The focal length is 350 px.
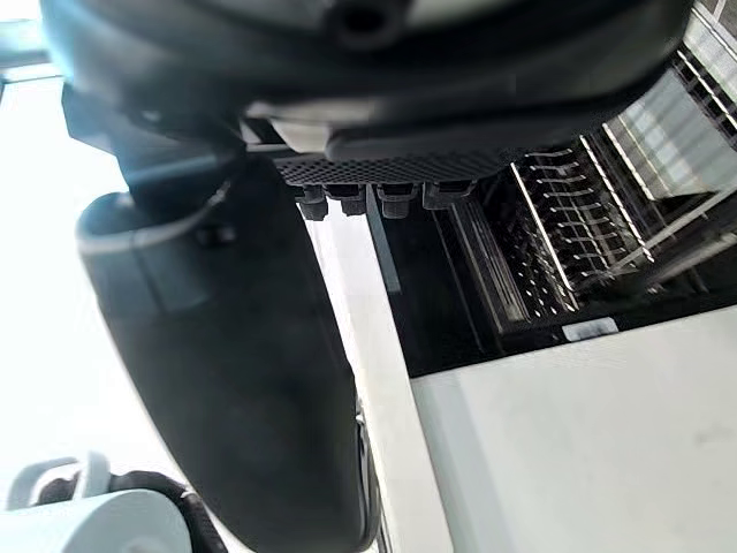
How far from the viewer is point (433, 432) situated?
294 millimetres

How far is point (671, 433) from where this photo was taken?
1.007 feet

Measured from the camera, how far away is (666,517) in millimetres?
279

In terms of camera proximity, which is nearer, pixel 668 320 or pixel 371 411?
pixel 371 411

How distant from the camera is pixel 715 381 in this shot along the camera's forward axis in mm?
328

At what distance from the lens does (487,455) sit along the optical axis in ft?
0.950

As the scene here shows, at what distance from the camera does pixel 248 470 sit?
0.062m

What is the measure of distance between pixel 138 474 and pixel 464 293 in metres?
0.290

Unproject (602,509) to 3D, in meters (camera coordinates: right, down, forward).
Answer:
(0.186, 0.184, 0.279)

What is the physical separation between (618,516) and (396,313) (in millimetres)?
244

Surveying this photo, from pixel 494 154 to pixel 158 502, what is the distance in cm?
20.5

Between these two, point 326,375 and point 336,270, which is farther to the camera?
point 336,270

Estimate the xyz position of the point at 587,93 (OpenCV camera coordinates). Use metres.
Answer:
(0.030, -0.027, 0.049)

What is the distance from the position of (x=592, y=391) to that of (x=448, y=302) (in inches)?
6.00

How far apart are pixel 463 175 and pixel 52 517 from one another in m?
0.192

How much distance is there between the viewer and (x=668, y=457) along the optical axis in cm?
29.8

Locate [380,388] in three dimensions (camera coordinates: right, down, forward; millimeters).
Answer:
(5, 82, 270)

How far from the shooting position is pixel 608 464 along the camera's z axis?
0.963 ft

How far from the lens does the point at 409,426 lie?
262mm

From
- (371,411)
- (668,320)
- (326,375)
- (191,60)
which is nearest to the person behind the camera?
(191,60)

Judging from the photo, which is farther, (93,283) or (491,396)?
(491,396)

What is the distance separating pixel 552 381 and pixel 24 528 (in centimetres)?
35.5

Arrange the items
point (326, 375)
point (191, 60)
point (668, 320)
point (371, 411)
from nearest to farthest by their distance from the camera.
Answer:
point (191, 60)
point (326, 375)
point (371, 411)
point (668, 320)
